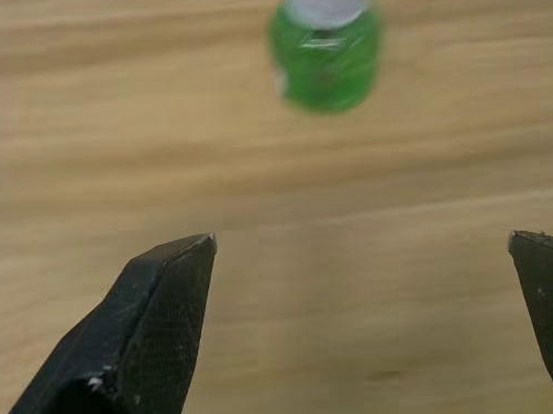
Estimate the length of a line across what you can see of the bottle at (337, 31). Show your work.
Actual span ≈ 4.1 cm
Edge pixels: (269, 31), (378, 31)
Span in pixels = 378 − 269 = 109 px
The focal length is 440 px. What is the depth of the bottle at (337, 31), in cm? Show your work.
Depth = focal length × actual span ÷ span in pixels = 440 × 4.1 ÷ 109 = 16.6 cm
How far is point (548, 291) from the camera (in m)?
0.08
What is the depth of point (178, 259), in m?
0.08
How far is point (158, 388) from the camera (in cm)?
6.7
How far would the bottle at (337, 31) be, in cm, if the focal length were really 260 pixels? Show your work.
Depth = focal length × actual span ÷ span in pixels = 260 × 4.1 ÷ 109 = 9.8 cm
